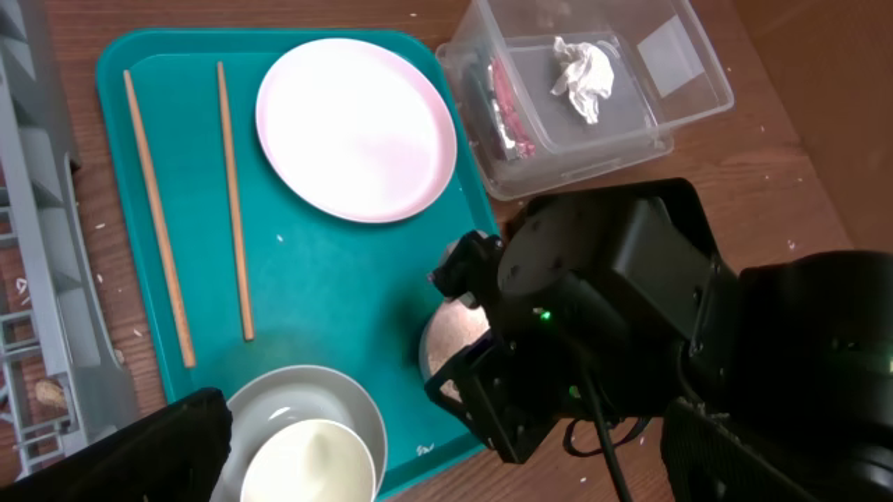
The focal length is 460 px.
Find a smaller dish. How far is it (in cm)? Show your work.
Position in the image: (311, 466)
Edge pixels: (251, 460), (371, 460)
Span in pixels = 371 − 251 = 120 px
Real span ≈ 6.9 cm
Depth = focal length × real span ÷ span in pixels = 460 × 6.9 ÷ 120 = 26.4 cm
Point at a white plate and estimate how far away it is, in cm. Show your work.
Position in the image: (355, 120)
Edge pixels: (282, 56), (430, 204)
Span in pixels = √((430 − 282)² + (204 − 56)²) = 209 px
Real span ≈ 18.5 cm
Depth = focal length × real span ÷ span in pixels = 460 × 18.5 ÷ 209 = 40.7 cm
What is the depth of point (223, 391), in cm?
33.2
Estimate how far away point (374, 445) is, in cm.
33.4
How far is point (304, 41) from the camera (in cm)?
42.7
